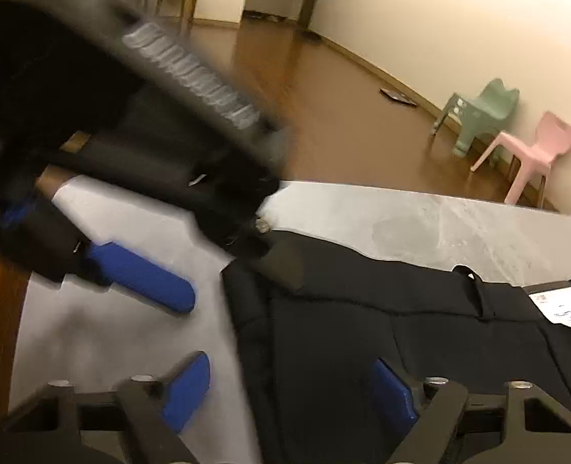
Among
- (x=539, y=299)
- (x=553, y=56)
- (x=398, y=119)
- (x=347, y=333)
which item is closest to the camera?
(x=347, y=333)

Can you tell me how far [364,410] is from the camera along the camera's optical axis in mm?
165

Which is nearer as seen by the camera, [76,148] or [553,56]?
[76,148]

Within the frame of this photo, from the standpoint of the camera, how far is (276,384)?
0.17 meters

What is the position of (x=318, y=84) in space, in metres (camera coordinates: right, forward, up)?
(0.214, 2.435, 1.002)

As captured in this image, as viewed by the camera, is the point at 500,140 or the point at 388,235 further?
the point at 500,140

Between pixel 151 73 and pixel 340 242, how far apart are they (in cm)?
21.4

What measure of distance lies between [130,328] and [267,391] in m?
0.08

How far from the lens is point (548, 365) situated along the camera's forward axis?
21.5cm

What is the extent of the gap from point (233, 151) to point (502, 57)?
2.55m

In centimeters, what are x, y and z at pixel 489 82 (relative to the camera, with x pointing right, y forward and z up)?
(129.0, 206.6, 99.7)

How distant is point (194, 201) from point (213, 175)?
0.01 metres

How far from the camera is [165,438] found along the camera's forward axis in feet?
0.20

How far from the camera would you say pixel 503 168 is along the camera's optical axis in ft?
6.62

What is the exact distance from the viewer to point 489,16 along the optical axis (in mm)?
1982

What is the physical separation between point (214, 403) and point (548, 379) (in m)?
0.22

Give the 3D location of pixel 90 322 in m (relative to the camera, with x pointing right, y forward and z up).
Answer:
(-0.108, 0.186, -0.047)

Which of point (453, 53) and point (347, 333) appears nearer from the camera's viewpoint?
point (347, 333)

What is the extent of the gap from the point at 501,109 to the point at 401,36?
133.1 cm

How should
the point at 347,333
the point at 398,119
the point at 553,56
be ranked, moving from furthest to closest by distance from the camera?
the point at 398,119
the point at 553,56
the point at 347,333

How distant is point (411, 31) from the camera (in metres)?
2.70

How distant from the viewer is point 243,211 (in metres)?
0.13

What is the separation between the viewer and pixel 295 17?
425.1cm
